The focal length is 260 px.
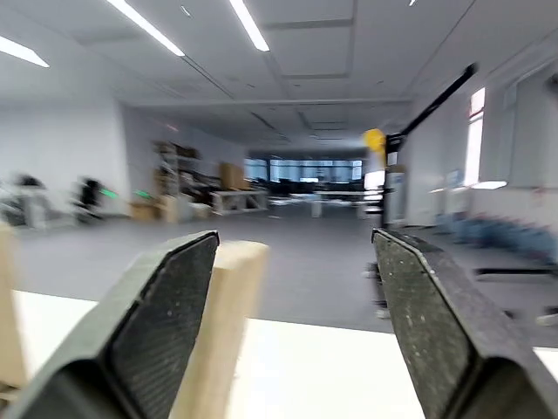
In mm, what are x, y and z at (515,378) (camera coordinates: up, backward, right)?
(-28, -46, 40)

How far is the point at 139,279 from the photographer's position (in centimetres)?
6.2

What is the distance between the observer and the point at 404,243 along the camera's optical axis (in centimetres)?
7.6

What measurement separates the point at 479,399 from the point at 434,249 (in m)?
0.034

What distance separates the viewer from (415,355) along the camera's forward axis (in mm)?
69

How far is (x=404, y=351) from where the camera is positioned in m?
0.075

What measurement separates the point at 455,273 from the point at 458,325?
13mm

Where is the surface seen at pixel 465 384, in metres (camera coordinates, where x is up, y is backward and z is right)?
(-0.033, -0.053, 0.036)

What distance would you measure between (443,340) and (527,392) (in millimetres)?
16

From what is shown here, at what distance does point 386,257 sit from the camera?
0.087 metres

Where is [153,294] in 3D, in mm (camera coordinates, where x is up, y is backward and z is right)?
(-16, -61, -31)

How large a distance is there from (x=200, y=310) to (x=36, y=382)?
4.5 cm

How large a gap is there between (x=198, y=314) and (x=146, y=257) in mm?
26

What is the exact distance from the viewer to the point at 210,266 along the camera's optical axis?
9.4 cm

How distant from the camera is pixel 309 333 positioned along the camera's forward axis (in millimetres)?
460

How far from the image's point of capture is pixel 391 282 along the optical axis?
0.273 feet

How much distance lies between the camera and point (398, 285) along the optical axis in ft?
0.258
